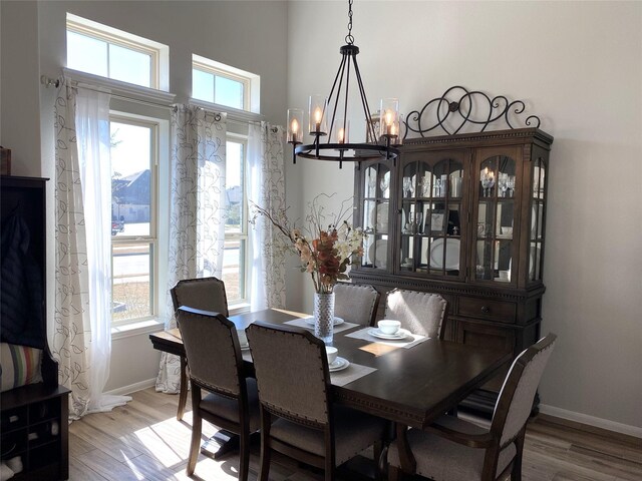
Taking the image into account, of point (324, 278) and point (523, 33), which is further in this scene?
point (523, 33)

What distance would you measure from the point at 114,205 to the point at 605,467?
151 inches

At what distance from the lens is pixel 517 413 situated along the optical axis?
81.1 inches

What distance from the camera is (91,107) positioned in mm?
3486

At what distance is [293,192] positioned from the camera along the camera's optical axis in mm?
5242

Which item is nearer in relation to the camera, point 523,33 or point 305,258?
point 305,258

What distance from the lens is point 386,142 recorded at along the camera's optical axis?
2453mm

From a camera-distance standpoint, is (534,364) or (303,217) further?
(303,217)

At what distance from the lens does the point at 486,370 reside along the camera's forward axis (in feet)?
7.93

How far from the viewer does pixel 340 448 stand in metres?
2.21

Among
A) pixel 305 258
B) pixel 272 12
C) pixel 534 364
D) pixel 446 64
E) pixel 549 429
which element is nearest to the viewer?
pixel 534 364

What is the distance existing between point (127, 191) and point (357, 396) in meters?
2.77

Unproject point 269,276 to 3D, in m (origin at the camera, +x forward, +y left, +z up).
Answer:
(4.84, 0.51, -0.35)

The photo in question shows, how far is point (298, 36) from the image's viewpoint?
16.7 ft

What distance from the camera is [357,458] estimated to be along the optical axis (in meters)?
2.95

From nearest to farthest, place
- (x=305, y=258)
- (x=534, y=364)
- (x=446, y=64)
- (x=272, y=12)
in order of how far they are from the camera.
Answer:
1. (x=534, y=364)
2. (x=305, y=258)
3. (x=446, y=64)
4. (x=272, y=12)

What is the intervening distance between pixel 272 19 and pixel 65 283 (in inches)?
127

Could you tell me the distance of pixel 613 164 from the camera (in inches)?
135

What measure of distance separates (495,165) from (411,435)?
211 centimetres

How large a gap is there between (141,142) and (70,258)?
1172 mm

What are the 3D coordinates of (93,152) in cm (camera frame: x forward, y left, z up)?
(350, 161, 62)

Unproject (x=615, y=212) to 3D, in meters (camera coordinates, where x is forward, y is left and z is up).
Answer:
(3.44, -2.05, 0.19)

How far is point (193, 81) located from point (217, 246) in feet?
4.80
